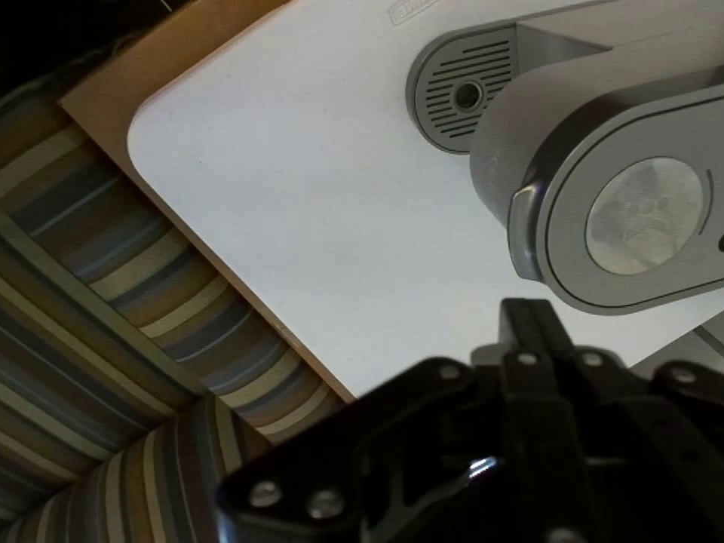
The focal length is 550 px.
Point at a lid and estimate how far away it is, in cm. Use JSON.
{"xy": [649, 212], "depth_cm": 26.5}
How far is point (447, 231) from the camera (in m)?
0.612
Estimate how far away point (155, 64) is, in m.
0.485
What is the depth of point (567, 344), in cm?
13.8
